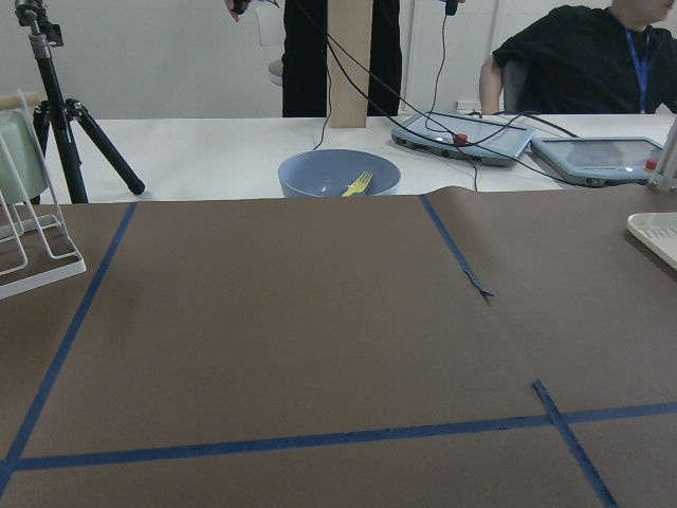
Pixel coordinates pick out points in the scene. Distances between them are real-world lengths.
range point (x=107, y=185) to point (x=69, y=289) - 488 millimetres
shallower of point (x=107, y=185) and point (x=46, y=406) - point (x=46, y=406)
point (x=646, y=139) depth from viewpoint - 1163 millimetres
depth at point (x=530, y=415) - 387 millimetres
point (x=69, y=289) z-depth - 500 millimetres
